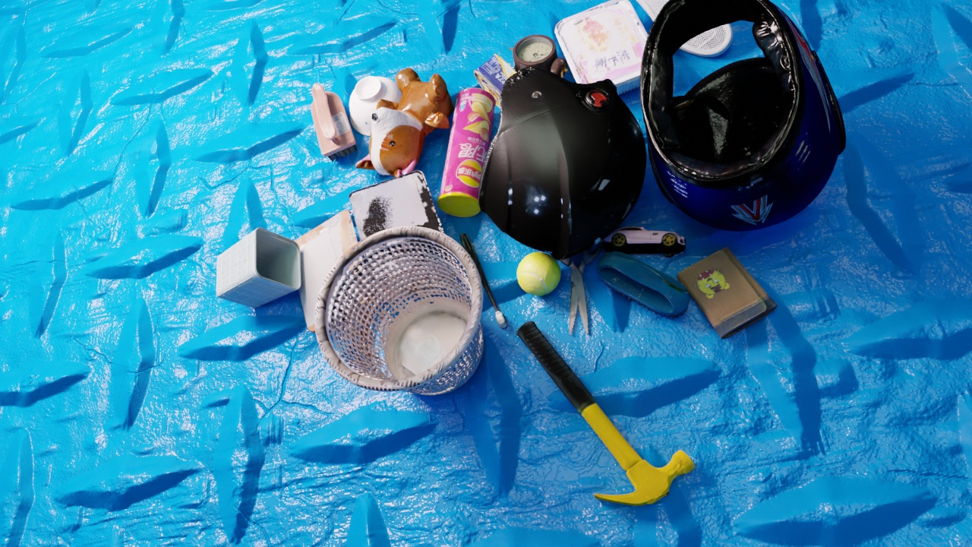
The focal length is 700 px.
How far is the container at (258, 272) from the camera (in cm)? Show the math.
Edges: (216, 267), (301, 267)
Real span parallel to the image plane ≈ 13.7 cm
Apparent span = 301 − 216 = 85 px
Distance from the camera = focal length × real span / apparent span = 700 × 13.7 / 85 = 112.8 cm
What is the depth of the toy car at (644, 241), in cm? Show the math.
Edges: (604, 240), (686, 246)
Real span parallel to the image plane ≈ 12.0 cm
Apparent span = √((686 − 604)² + (246 − 240)²) = 82 px
Distance from the camera = focal length × real span / apparent span = 700 × 12.0 / 82 = 102.4 cm
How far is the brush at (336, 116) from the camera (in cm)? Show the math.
Edges: (317, 83), (341, 157)
Real span parallel to the image plane ≈ 14.0 cm
Apparent span = √((341 − 317)² + (157 − 83)²) = 78 px
Distance from the camera = focal length × real span / apparent span = 700 × 14.0 / 78 = 125.6 cm
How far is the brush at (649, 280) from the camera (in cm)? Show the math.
Edges: (598, 260), (687, 307)
Real span parallel to the image plane ≈ 14.3 cm
Apparent span = √((687 − 598)² + (307 − 260)²) = 101 px
Distance from the camera = focal length × real span / apparent span = 700 × 14.3 / 101 = 99.1 cm
